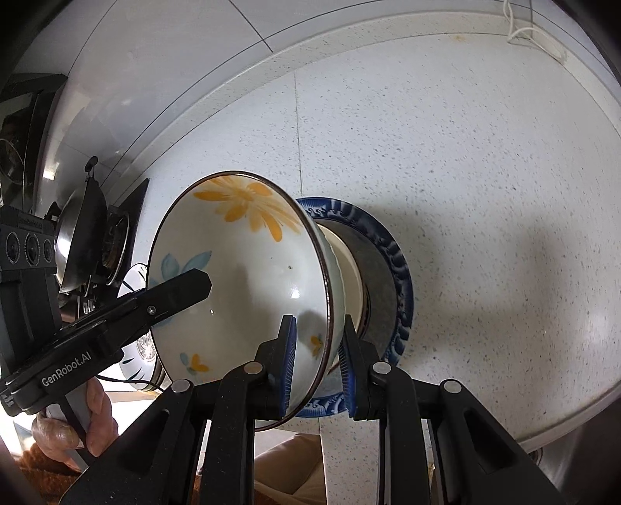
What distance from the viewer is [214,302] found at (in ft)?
0.54

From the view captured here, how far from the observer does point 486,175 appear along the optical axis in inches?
6.60

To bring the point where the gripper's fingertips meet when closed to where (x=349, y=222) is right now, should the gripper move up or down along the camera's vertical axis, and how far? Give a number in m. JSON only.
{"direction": "up", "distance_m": 0.065}

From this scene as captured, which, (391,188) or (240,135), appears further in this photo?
(240,135)

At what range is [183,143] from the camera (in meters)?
0.43

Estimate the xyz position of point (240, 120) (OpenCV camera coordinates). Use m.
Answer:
(-0.122, -0.242, 0.347)

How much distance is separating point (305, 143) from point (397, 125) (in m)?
0.11

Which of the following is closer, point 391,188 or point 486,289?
point 486,289

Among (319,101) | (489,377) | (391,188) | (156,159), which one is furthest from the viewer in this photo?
(156,159)

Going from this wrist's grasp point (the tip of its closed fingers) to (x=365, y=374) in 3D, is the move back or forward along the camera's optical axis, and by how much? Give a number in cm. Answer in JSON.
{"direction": "back", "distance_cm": 5.2}

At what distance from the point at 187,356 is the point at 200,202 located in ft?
0.35

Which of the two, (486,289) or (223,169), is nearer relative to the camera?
(486,289)

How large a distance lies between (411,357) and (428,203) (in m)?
0.13

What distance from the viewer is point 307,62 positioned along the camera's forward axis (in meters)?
0.32

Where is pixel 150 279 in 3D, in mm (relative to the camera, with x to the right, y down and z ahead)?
(-119, 13, 148)

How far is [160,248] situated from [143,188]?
0.47 metres

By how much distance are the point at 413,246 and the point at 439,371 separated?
105mm

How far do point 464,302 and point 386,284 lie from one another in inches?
2.64

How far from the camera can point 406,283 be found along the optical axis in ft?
0.45

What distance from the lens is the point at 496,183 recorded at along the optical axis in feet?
0.53

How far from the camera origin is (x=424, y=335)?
0.17 m

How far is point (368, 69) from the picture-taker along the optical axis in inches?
10.24

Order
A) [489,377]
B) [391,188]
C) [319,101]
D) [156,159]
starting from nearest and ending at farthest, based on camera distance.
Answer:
[489,377]
[391,188]
[319,101]
[156,159]

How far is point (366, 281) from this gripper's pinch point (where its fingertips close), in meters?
0.07

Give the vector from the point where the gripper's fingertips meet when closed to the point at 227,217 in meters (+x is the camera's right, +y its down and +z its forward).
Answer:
(-0.057, -0.066, 0.020)

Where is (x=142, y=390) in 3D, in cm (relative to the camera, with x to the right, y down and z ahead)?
(-23.8, 18.1, 23.6)

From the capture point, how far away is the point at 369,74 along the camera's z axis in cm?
25.7
